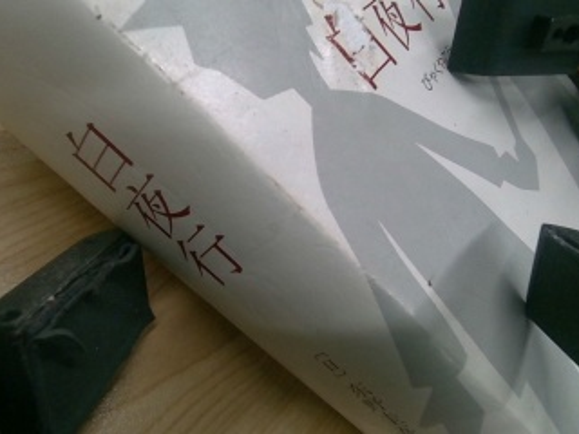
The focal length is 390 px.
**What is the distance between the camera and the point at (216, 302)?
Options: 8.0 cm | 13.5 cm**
8.0 cm

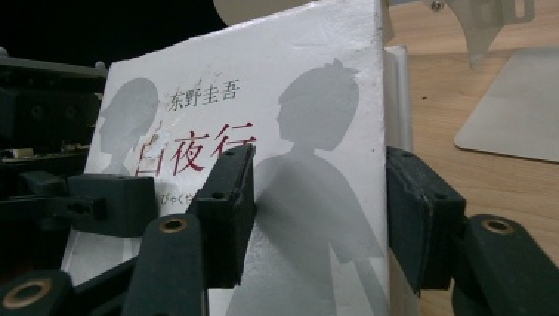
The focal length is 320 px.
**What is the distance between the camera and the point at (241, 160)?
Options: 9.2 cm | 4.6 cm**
9.2 cm

